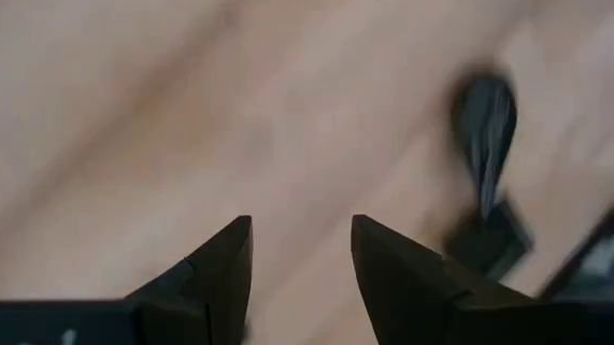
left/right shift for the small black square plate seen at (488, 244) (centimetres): 14.7 to the right
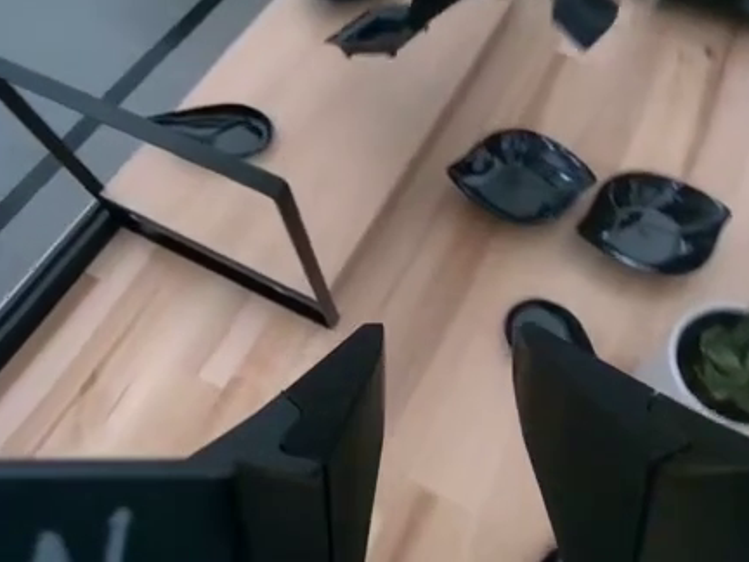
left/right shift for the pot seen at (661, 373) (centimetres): 13.9 to the right
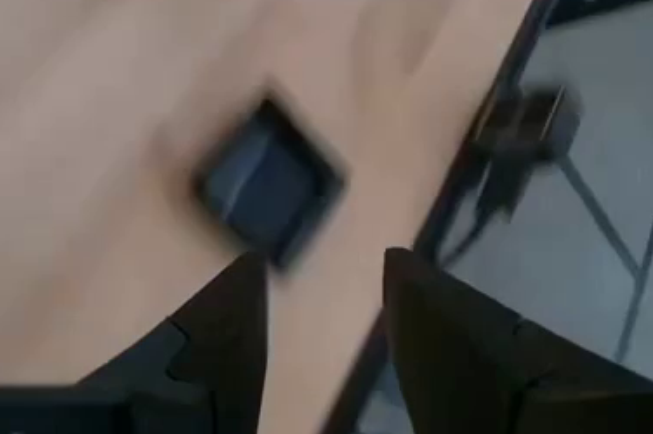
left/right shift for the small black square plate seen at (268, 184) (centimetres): 1.5 to the left
